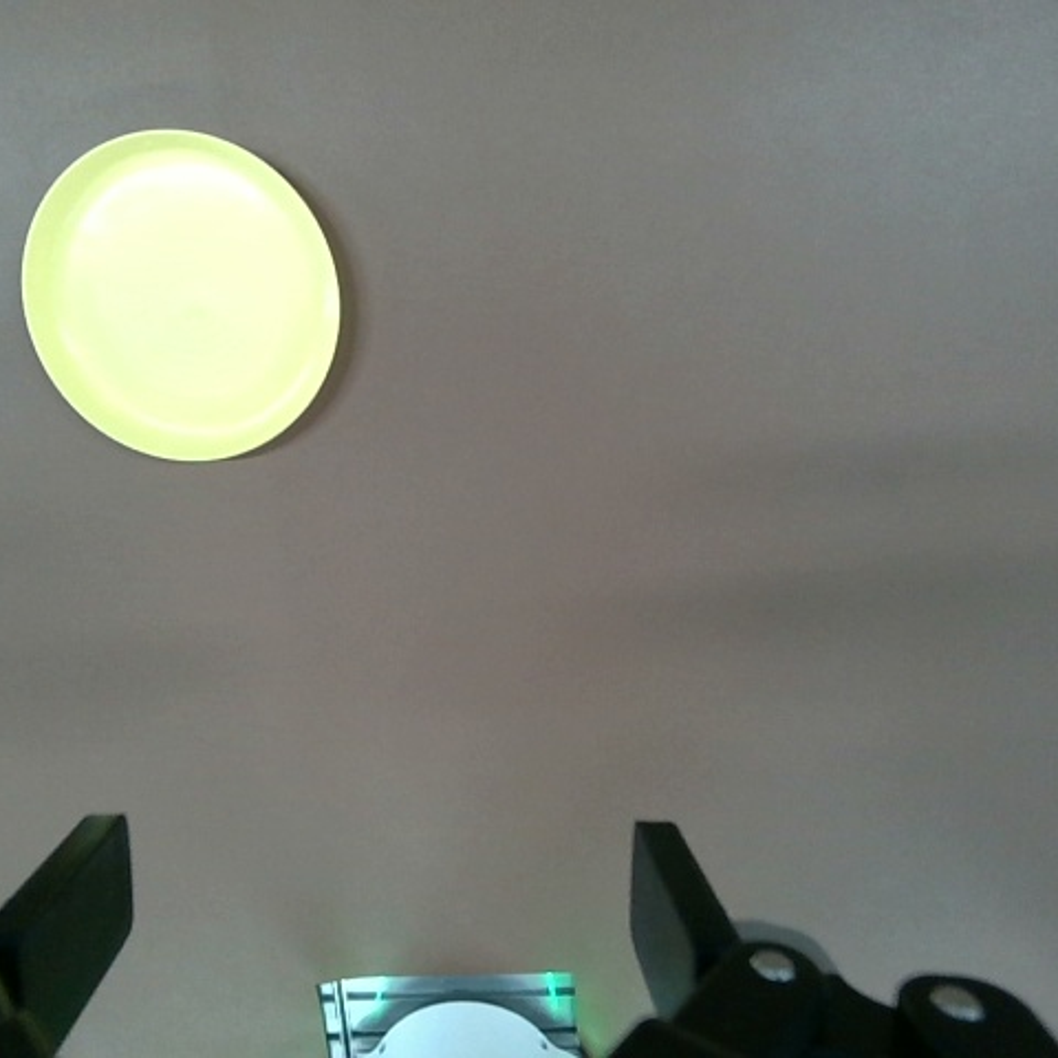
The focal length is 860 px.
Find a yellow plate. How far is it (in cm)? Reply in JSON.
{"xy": [179, 281], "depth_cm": 50.1}
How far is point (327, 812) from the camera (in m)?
0.60
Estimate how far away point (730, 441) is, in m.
0.52
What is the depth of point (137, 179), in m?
0.48
